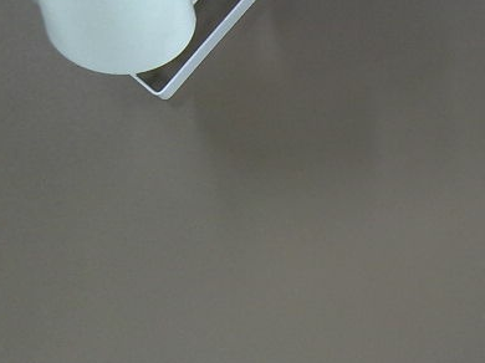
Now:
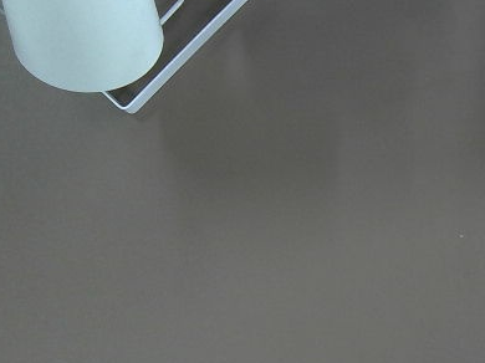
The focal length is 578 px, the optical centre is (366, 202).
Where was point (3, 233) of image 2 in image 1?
[43, 224]
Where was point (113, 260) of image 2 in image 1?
[154, 247]
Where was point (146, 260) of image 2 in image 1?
[186, 246]
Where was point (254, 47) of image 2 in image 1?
[284, 26]
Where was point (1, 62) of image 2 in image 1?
[33, 54]
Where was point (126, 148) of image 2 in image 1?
[160, 134]
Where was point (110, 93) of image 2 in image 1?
[141, 77]
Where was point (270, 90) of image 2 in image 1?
[302, 68]
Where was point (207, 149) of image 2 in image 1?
[241, 132]
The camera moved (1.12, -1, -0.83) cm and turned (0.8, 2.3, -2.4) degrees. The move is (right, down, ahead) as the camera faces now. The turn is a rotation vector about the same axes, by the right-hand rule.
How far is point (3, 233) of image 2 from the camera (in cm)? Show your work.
Same point in image 1: (43, 224)
Lens distortion: small
Corrected for the turn = (43, 224) rotated by (-0.8, -2.3, 2.4) degrees = (11, 218)
Shift in y = 218 − 233 = -15 px
Pixels from centre = 218 − 202 = 16 px
Depth = (focal length × move down − pixels from centre × move ahead) / shift = (578 × (-1) − 16 × (-0.83)) / (-15) = (-578 − (-13.28)) / (-15) = -564.72 / (-15) = 37.6 cm
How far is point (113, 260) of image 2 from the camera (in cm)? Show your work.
Same point in image 1: (154, 247)
Lens distortion: small
Corrected for the turn = (154, 247) rotated by (-0.8, -2.3, 2.4) degrees = (125, 246)
Shift in y = 246 − 260 = -14 px
Pixels from centre = 246 − 202 = 44 px
Depth = (focal length × move down − pixels from centre × move ahead) / shift = (578 × (-1) − 44 × (-0.83)) / (-14) = (-578 − (-36.52)) / (-14) = -541.48 / (-14) = 38.7 cm
